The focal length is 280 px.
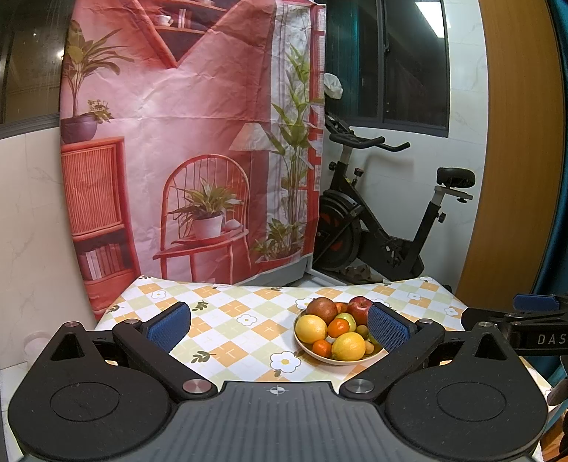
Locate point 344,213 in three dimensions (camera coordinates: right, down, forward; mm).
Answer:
(345, -99, 1554)

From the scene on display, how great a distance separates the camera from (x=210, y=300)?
0.64 meters

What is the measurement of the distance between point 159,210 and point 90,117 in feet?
1.35

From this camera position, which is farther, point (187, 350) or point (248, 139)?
point (248, 139)

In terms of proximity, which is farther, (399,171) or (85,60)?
(399,171)

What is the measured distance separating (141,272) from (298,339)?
2.207 feet

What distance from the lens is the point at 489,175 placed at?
0.76 m

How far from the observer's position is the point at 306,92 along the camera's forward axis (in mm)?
1281

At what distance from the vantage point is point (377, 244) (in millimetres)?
1483

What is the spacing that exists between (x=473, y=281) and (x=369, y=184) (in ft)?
3.31

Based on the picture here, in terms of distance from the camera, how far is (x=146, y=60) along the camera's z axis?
70.1cm

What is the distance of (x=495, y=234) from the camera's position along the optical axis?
782 mm

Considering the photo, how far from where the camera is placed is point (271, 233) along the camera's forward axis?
1366 millimetres

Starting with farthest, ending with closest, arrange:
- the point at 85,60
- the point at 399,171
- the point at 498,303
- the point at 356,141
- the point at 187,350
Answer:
1. the point at 399,171
2. the point at 356,141
3. the point at 498,303
4. the point at 85,60
5. the point at 187,350

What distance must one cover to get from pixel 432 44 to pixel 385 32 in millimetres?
368

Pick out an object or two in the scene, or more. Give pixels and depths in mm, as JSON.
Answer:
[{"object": "bowl", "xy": [335, 362], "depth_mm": 431}]

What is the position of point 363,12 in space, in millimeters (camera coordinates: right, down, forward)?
(614, -1663, 1542)

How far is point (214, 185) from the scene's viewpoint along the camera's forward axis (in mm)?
1052
